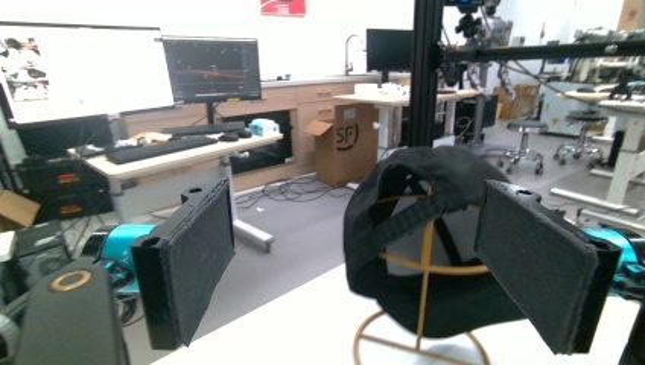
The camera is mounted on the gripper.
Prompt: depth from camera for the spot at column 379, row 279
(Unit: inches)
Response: Approximately 15.0 in

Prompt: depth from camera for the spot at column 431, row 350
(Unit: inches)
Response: Approximately 15.9 in

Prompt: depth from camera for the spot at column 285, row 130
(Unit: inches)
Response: Approximately 111.5 in

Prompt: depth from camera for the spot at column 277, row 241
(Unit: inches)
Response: Approximately 75.9 in

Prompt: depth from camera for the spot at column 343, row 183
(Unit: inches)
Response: Approximately 107.5 in

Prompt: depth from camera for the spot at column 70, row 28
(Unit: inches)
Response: Approximately 49.5 in

